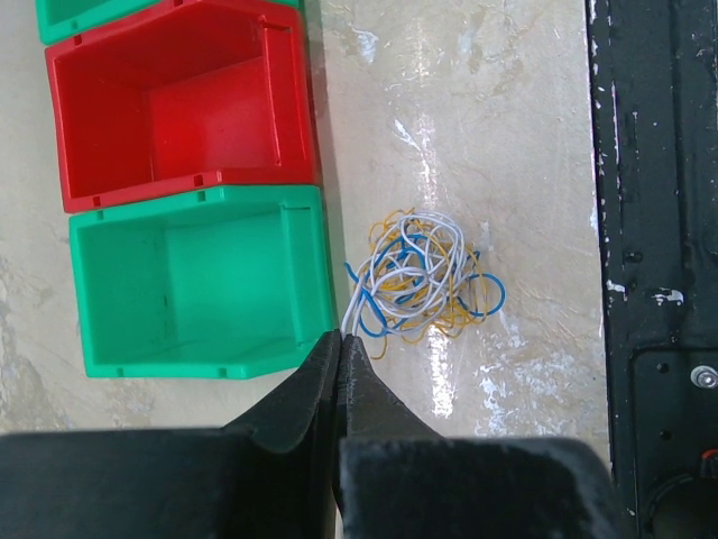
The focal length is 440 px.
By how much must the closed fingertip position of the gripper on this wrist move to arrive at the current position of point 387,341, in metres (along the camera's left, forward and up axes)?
(-0.024, 0.171, -0.026)

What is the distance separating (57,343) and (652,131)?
1.769 ft

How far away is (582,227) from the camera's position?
0.27 meters

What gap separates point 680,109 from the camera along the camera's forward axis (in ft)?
0.80

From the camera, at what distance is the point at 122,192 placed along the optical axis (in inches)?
11.47

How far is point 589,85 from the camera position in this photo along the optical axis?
26.4cm

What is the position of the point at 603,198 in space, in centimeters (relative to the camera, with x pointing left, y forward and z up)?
(-14.4, 26.4, 4.6)

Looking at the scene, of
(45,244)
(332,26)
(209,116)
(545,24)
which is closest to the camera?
(545,24)

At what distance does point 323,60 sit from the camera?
12.66 inches

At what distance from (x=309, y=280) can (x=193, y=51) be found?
0.621 feet

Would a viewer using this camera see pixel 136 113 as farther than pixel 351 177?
Yes

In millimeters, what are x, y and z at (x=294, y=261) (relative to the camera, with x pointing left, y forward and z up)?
(48, 292, 8)

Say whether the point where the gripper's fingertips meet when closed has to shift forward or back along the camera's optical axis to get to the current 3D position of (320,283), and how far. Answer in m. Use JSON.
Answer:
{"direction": "forward", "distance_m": 0.150}

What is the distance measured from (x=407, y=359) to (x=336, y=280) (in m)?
0.08

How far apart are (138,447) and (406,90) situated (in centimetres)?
30.7

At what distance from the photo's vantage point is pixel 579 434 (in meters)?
0.28

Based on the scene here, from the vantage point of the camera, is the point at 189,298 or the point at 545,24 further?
the point at 189,298

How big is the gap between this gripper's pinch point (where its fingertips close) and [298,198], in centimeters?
16.6

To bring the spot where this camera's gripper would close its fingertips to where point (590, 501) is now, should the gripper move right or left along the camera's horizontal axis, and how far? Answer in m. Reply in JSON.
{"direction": "right", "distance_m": 0.024}

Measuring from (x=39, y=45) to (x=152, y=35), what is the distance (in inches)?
8.83

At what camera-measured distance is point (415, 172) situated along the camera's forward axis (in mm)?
304

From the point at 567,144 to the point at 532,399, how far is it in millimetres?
165

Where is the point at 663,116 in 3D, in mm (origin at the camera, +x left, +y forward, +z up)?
(-171, 248, 90)

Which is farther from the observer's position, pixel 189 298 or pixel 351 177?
pixel 189 298

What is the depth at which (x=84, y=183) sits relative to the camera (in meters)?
0.32

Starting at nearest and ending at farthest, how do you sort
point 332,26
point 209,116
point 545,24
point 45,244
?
point 545,24 → point 332,26 → point 209,116 → point 45,244

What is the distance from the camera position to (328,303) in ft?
0.99
